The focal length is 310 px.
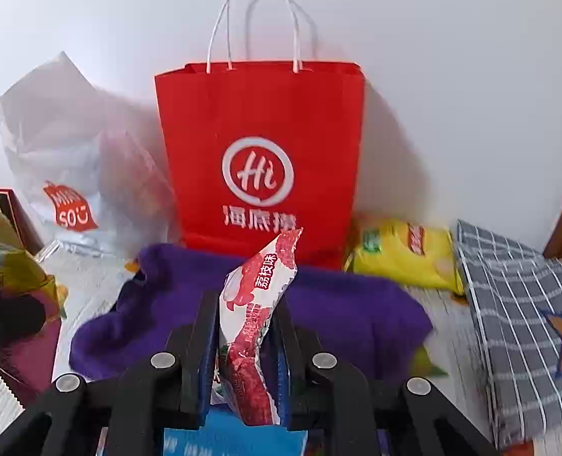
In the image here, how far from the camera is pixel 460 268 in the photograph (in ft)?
1.23

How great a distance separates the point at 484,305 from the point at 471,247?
128mm

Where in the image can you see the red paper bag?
(263,152)

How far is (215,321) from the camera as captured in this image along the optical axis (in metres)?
0.10

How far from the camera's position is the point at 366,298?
0.38 metres

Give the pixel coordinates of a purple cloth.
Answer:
(338, 313)

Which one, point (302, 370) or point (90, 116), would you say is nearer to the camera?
point (302, 370)

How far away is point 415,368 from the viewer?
30.5cm

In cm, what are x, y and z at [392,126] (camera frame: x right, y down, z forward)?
(15.8, -13.9, 39.7)

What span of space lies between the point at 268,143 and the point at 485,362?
1.155 ft

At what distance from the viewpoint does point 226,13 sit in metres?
0.33

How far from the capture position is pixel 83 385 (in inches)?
2.38

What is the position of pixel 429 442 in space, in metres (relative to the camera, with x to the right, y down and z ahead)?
(0.034, 0.046, 0.050)

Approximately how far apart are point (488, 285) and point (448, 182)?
0.561ft

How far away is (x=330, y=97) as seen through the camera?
280 mm

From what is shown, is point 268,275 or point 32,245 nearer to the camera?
point 268,275

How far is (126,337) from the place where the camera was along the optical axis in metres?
0.32

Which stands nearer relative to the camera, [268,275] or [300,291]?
[268,275]

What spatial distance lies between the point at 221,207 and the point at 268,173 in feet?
0.27
